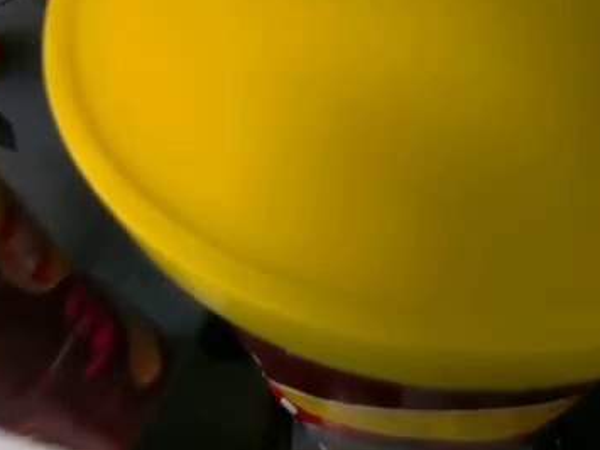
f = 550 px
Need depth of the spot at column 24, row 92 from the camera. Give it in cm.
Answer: approx. 44.7 cm
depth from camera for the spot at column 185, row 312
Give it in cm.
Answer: approx. 31.8 cm
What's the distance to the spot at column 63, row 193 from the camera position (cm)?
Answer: approx. 38.3 cm
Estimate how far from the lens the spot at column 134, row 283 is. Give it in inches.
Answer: approx. 13.2 in
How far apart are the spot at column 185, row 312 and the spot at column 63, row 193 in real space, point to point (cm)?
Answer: approx. 13.2 cm
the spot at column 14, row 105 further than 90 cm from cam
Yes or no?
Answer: no
